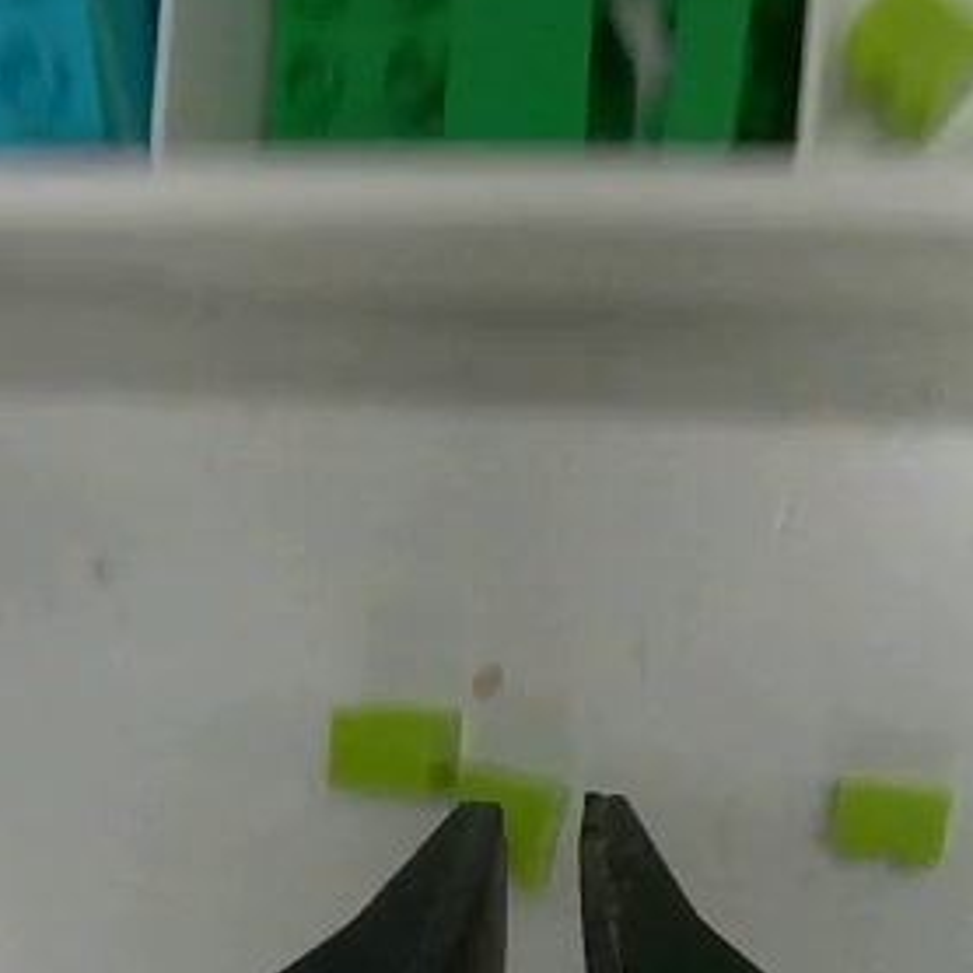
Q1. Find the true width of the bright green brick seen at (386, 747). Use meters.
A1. approx. 0.020 m

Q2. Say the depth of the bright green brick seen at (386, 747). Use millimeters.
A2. approx. 212 mm

